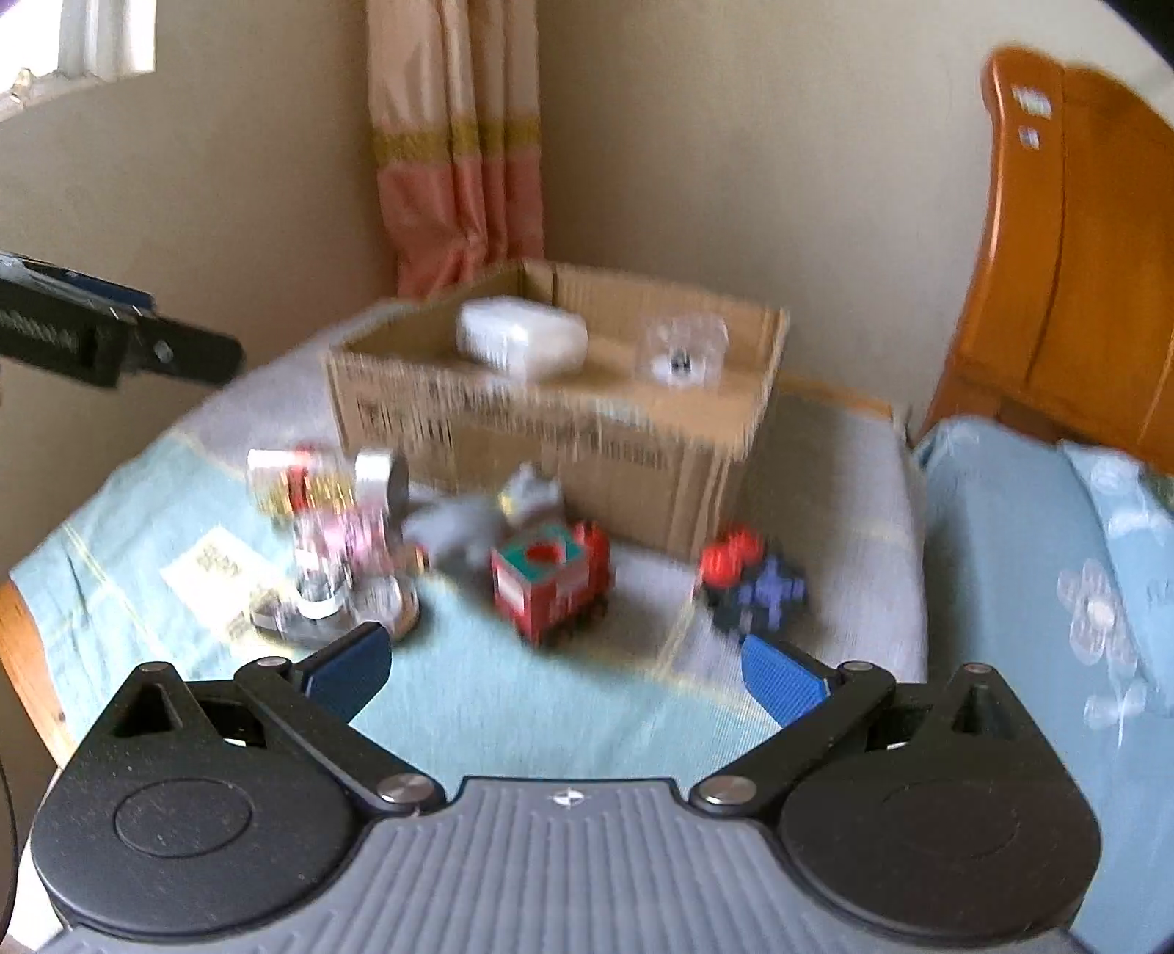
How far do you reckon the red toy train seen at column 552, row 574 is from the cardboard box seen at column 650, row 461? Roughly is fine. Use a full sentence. The red toy train seen at column 552, row 574 and the cardboard box seen at column 650, row 461 are 7 centimetres apart.
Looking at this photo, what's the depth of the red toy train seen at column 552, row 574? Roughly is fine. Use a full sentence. Looking through the camera, the red toy train seen at column 552, row 574 is about 22 centimetres away.
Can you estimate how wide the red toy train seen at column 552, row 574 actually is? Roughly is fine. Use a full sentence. Measured across, the red toy train seen at column 552, row 574 comes to 6 centimetres.
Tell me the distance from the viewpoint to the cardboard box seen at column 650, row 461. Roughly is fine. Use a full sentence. The cardboard box seen at column 650, row 461 has a depth from the camera of 25 centimetres.
